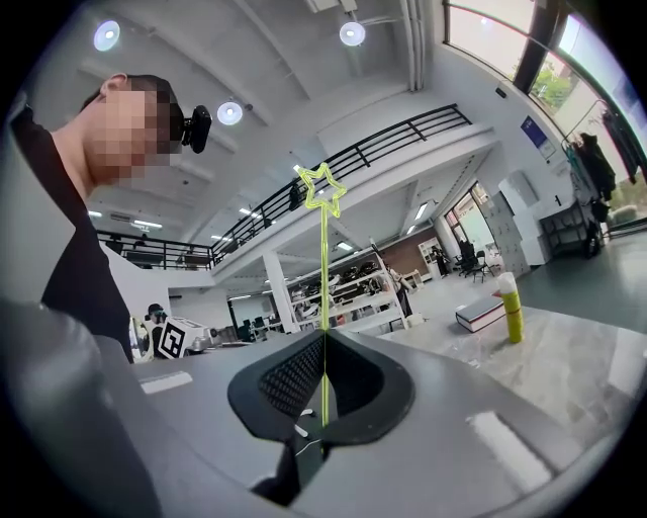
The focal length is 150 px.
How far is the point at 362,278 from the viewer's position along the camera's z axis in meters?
2.53

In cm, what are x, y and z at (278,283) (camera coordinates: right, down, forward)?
(-98.8, 60.0, 307.9)

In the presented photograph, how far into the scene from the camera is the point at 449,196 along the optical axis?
4.21 meters

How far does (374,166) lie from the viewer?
236.9cm

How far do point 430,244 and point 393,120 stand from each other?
4788mm

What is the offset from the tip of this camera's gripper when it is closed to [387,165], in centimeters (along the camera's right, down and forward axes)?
(105.8, -157.8, 217.5)

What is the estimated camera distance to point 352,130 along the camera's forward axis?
120.26 inches

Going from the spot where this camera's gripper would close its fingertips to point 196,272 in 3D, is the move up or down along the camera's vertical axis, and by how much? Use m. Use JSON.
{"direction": "down", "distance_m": 0.474}

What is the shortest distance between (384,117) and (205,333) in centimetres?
450.5

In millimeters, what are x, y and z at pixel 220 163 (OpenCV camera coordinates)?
(-3543, -3094, 4103)

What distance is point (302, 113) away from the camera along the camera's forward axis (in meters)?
3.29

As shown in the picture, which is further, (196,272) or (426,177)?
(196,272)

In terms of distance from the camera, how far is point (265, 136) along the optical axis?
12.080ft

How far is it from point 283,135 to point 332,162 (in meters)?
1.91

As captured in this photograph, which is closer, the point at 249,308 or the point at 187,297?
the point at 187,297

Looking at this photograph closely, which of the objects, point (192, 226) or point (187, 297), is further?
point (192, 226)

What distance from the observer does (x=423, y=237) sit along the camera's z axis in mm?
5683

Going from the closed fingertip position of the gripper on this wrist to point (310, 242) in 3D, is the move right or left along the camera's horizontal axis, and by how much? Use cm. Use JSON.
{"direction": "left", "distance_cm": 42.6}

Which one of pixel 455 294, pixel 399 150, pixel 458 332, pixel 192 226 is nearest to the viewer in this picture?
pixel 458 332

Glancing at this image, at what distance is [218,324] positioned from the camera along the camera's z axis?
4.70 meters

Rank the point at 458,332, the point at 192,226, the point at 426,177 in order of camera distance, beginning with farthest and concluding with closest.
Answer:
the point at 192,226 > the point at 426,177 > the point at 458,332

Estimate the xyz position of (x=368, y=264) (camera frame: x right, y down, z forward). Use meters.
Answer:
(0.768, 0.172, 2.696)

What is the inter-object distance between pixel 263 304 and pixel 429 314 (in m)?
6.88

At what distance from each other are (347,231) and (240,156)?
4167 millimetres

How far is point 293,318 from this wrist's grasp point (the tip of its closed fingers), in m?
3.17

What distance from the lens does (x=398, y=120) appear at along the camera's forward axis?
260.8cm

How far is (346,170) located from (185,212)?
6.75 metres
